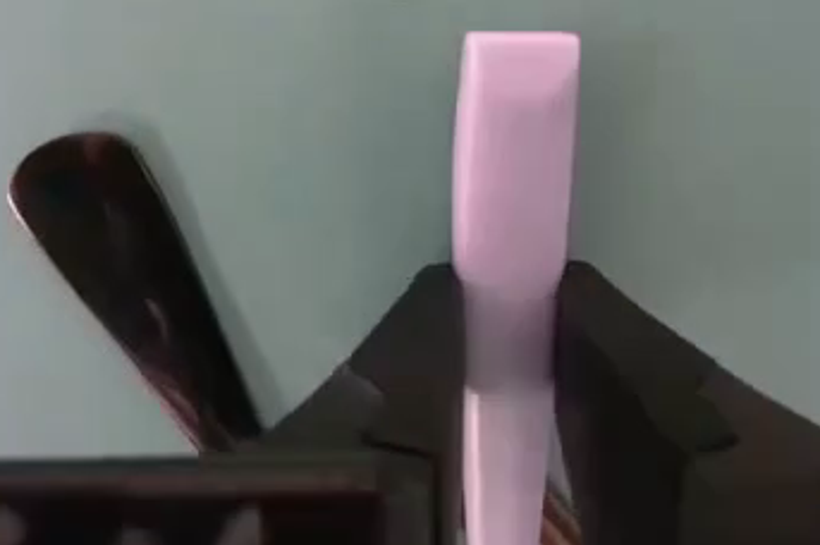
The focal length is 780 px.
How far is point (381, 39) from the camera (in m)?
0.11
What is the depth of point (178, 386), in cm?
11.2
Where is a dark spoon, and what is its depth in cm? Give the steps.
Pixel: (130, 276)
Opposite edges: (101, 324), (192, 259)
Span in the image = sqrt((192 - 101)^2 + (324 - 259)^2) = 112 px
True span: about 1.6 cm
Distance from the camera = focal length * true span / span in the image = 780 * 1.6 / 112 = 11.1 cm
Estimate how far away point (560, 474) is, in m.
0.12
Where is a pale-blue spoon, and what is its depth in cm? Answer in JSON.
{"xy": [517, 135], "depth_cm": 9.9}
